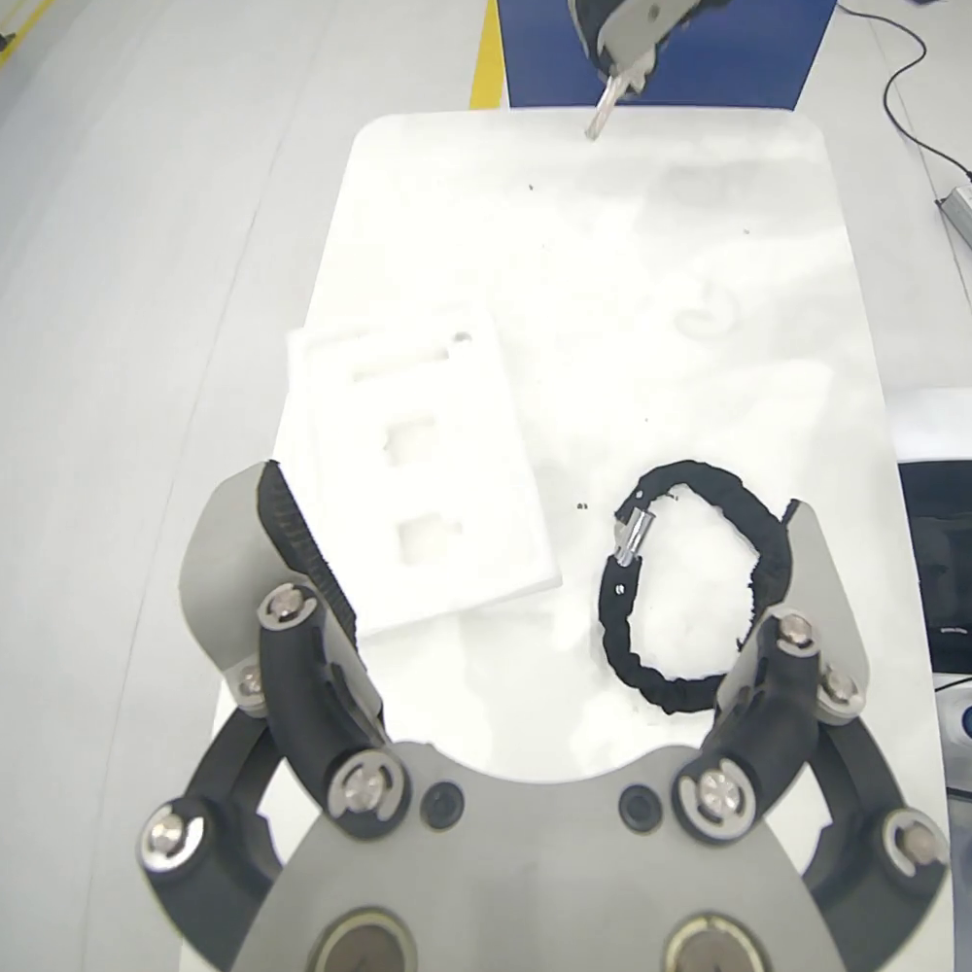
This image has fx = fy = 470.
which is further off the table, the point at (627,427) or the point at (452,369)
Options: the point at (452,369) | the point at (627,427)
the point at (452,369)

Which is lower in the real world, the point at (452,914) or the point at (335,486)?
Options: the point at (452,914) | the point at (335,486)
the point at (335,486)

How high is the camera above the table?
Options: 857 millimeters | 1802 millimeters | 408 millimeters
408 millimeters

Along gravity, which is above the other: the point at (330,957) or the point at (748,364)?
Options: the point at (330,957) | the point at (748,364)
the point at (330,957)

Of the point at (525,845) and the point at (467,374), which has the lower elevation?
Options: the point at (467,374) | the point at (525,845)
the point at (467,374)

